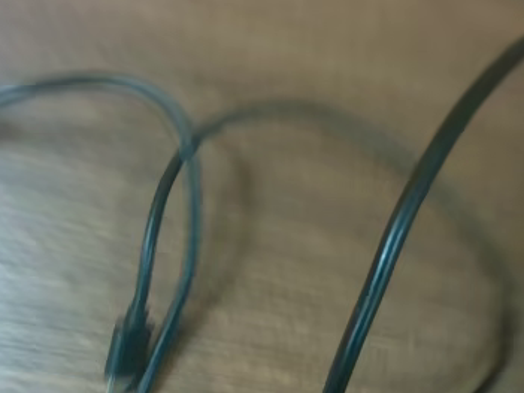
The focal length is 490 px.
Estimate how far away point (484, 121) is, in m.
0.178
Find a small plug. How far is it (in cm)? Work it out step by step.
Pixel: (129, 357)
Opposite edges: (111, 349), (148, 359)
Apparent size = sqrt((148 - 111)^2 + (359 - 349)^2) = 38 px
Physical size ≈ 1.1 cm
Depth = focal length * physical size / apparent size = 490 * 1.1 / 38 = 14.2 cm
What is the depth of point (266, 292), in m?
0.152
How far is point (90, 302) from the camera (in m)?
0.142
